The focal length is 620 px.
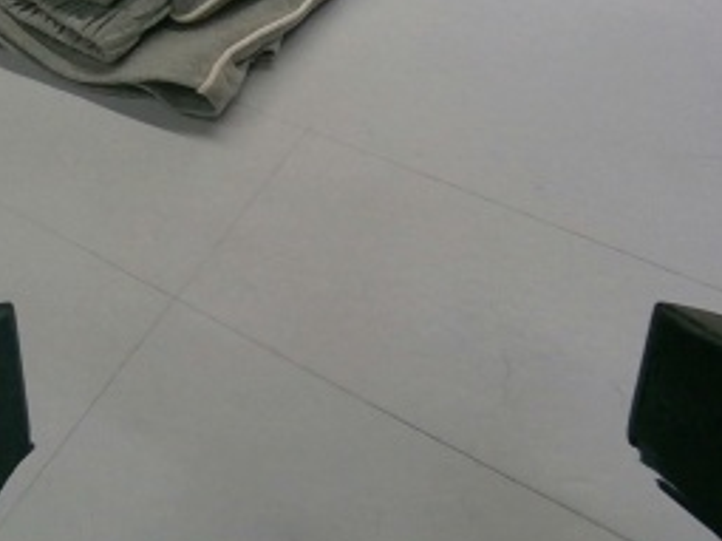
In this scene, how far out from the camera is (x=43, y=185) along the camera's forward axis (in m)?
0.23

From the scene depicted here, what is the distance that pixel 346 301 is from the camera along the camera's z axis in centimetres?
21.4

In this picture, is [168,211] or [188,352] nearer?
[188,352]

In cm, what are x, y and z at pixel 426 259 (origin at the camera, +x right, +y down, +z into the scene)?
(2.2, -0.4, 22.5)

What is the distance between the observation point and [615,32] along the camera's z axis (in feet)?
0.97

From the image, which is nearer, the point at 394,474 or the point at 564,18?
the point at 394,474

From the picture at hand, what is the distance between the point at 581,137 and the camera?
0.26 meters

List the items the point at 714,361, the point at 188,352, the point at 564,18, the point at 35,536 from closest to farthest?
the point at 714,361
the point at 35,536
the point at 188,352
the point at 564,18

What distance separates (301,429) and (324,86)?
15.3 cm

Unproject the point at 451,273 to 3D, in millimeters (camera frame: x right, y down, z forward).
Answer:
(31, 1, 222)

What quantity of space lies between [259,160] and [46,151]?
9.1 cm

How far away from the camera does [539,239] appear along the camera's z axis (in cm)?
23.2

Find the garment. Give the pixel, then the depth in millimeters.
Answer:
(109, 1), 240 millimeters

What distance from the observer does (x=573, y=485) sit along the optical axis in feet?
0.61

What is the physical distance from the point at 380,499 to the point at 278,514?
0.097 ft

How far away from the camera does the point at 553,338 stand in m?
0.21

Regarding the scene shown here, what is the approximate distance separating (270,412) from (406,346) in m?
0.05

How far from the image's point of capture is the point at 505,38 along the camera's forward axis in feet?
0.95
